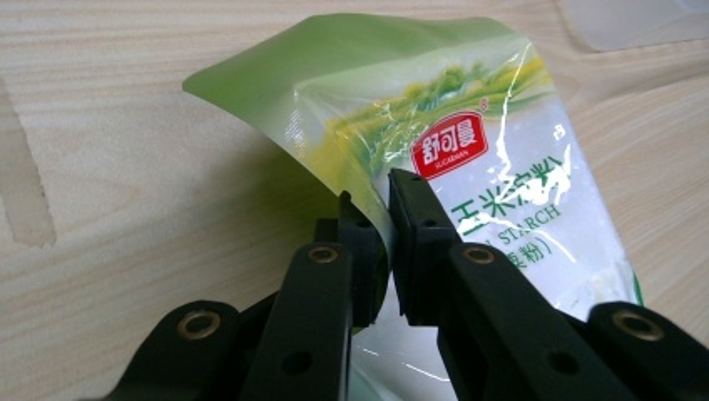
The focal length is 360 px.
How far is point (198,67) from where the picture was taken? approx. 13.0 centimetres
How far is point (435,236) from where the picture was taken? approx. 8.0 centimetres
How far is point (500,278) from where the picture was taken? approx. 6.8 centimetres
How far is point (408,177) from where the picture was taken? approx. 10.6 centimetres
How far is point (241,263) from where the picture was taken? approx. 12.2 centimetres
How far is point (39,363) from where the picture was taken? approx. 9.6 centimetres
